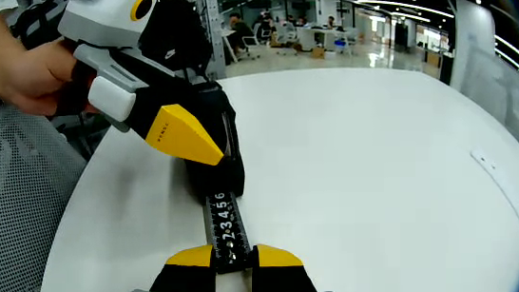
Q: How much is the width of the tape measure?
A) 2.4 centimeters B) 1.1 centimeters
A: A)
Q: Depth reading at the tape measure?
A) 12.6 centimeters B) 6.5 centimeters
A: A)
